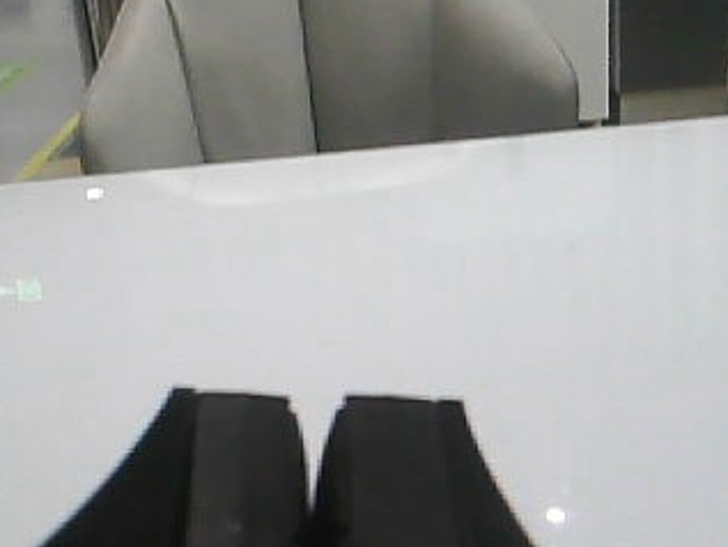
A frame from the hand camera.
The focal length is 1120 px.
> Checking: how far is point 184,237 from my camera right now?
76.0 centimeters
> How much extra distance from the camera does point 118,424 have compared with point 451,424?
42.3 centimeters
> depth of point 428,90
114.4 centimeters
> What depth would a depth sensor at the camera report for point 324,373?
56.0 centimeters
